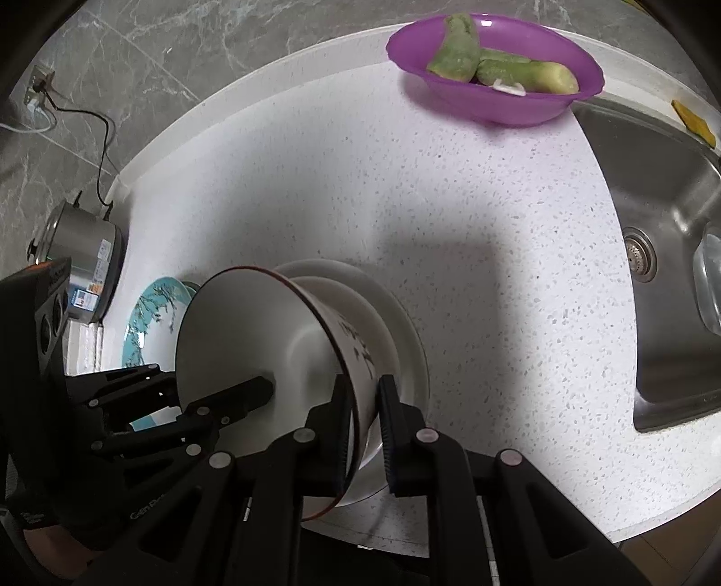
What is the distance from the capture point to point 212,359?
0.443 feet

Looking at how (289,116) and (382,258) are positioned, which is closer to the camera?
(382,258)

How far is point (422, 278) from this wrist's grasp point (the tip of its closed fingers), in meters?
0.104

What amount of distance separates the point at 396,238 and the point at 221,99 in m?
0.493

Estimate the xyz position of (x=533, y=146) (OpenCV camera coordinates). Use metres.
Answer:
(0.164, -0.158, 0.183)

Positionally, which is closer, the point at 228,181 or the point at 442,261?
the point at 442,261

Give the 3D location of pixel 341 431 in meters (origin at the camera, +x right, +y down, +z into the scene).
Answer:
(-0.005, 0.035, 0.076)

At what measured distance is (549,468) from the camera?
137mm

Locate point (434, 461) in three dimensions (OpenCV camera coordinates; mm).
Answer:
(20, 40, 64)

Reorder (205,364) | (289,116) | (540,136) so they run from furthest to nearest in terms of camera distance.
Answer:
(289,116)
(540,136)
(205,364)

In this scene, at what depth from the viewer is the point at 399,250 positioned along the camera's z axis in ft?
0.690

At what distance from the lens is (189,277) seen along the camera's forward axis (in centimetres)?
32.4

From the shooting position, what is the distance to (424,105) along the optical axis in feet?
0.762

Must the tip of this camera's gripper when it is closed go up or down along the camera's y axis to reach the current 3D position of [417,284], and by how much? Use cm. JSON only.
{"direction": "up", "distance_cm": 5.8}

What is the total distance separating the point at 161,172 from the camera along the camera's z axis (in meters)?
0.468

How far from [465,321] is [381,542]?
7.51 inches

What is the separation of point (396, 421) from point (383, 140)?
0.263 metres

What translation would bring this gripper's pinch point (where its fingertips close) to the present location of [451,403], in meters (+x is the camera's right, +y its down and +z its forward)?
(0.062, 0.026, 0.045)

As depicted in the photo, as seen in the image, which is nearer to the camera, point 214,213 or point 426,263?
point 426,263

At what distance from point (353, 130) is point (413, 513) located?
0.370m

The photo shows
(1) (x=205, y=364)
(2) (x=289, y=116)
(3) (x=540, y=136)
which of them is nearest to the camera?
(1) (x=205, y=364)

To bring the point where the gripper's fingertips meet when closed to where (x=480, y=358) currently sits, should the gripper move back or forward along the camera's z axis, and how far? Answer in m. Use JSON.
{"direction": "forward", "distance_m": 0.045}

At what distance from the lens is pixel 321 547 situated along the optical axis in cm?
17.3

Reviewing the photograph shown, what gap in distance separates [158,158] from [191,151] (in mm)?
208

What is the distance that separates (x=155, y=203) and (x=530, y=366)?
68.5 cm

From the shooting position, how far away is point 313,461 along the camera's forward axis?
0.218 feet

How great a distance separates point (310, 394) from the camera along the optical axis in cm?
15.8
